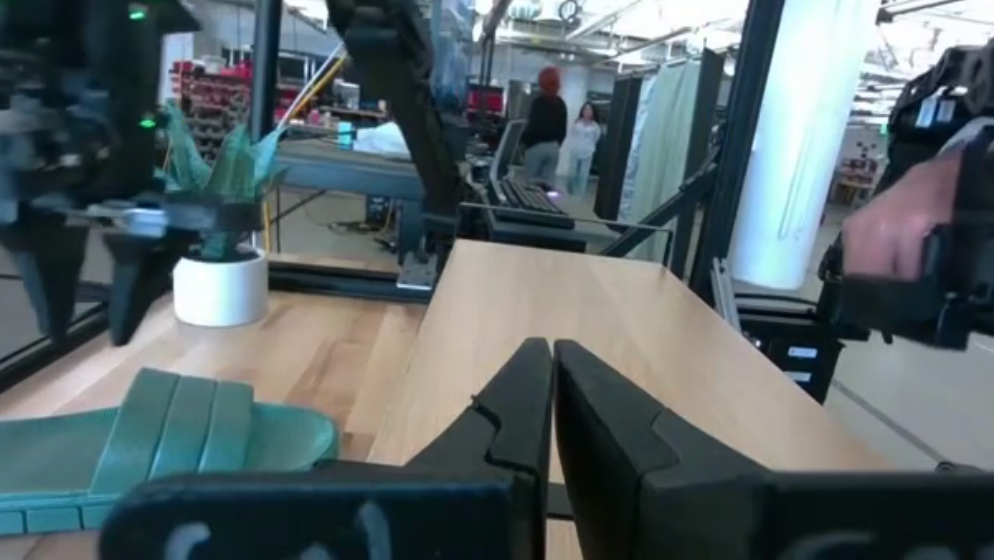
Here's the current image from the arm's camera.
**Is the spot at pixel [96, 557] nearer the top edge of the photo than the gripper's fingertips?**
No.

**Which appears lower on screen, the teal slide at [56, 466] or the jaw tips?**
The teal slide at [56, 466] is lower in the shot.

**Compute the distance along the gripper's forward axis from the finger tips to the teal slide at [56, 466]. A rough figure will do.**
It's 0.15 m.

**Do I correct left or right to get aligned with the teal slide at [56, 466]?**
Hmm, left.

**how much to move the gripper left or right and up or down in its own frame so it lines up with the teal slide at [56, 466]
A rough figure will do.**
Move 0.27 m to the left and 0.15 m down.

